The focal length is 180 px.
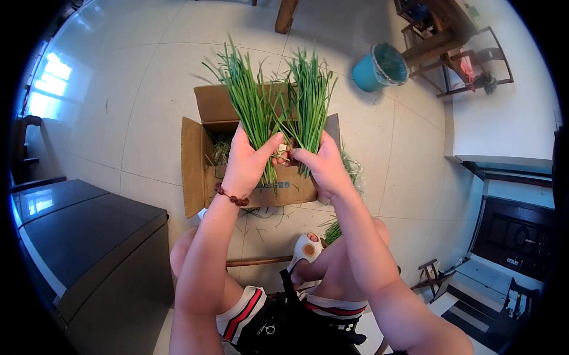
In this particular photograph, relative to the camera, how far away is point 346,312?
36.6 cm

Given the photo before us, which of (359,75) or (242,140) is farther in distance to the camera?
(359,75)

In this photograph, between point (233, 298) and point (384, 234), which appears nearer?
point (233, 298)

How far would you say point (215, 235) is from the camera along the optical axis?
10.03 inches

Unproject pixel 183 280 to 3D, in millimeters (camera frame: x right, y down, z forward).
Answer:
(-173, 176, 225)

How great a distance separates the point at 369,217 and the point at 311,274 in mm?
393

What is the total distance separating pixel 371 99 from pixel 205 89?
0.963 metres

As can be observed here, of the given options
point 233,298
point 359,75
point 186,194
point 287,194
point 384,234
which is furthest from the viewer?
point 359,75

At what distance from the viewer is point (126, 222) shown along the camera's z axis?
0.757 metres

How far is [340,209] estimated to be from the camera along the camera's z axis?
30.6cm

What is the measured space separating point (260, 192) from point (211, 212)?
31.4 cm

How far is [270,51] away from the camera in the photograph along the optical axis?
844mm

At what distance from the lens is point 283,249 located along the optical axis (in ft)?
3.056

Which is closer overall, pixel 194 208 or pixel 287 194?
pixel 194 208

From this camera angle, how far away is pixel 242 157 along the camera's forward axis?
0.922 feet

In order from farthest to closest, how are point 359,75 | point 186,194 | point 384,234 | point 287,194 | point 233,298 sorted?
point 359,75 → point 287,194 → point 186,194 → point 384,234 → point 233,298

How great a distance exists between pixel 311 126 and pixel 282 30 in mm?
879

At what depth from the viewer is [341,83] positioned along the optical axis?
0.940 metres

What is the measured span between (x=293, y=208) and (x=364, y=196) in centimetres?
43.7

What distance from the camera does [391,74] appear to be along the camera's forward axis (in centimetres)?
85.1

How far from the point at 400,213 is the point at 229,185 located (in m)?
1.217

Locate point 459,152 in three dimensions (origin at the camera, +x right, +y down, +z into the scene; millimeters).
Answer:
(1480, -183, 1042)

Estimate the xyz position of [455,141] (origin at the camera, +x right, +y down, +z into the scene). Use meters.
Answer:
(1.455, -0.281, 1.066)
